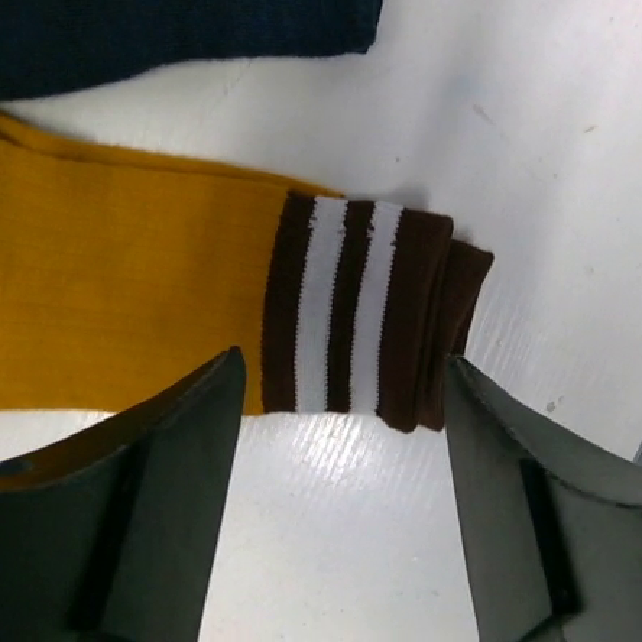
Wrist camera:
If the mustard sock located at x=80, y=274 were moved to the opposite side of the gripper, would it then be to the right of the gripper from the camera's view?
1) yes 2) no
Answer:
1) yes
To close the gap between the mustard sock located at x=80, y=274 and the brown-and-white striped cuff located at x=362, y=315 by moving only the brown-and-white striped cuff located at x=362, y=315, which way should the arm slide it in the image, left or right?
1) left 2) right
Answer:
1) left
